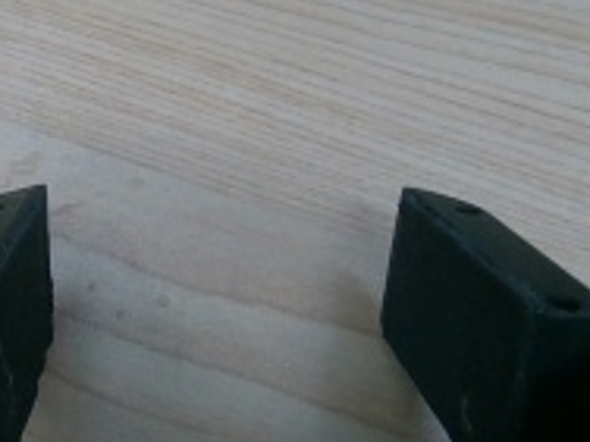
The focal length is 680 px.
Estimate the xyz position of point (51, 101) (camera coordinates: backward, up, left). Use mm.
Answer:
(-125, 23, 47)

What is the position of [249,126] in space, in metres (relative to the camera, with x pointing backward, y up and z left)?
(-0.130, 0.018, 0.009)

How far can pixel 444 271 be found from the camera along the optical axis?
86mm

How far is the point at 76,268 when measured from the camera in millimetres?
110

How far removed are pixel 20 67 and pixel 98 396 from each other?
6.8 centimetres

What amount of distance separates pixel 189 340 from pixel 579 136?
0.084 metres

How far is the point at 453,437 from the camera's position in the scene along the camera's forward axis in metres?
0.084

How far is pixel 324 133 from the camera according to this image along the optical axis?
5.20 inches

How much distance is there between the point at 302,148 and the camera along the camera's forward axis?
0.424ft

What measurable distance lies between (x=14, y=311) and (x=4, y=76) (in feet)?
0.231

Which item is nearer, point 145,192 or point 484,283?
point 484,283

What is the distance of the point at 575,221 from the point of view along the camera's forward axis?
0.132 m

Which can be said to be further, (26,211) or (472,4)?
(472,4)

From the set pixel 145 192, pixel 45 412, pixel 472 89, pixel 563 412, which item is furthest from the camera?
pixel 472 89

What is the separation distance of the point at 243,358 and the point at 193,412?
1.2 centimetres

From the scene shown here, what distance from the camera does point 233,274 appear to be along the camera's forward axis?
0.115 meters

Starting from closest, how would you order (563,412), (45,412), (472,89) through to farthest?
1. (563,412)
2. (45,412)
3. (472,89)

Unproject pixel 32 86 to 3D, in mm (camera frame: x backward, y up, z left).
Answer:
(-126, 26, 51)

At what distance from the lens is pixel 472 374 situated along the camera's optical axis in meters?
0.081

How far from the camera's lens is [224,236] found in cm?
11.8

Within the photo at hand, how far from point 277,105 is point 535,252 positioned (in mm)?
64

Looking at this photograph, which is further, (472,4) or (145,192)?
(472,4)

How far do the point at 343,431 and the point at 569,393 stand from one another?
0.130 ft
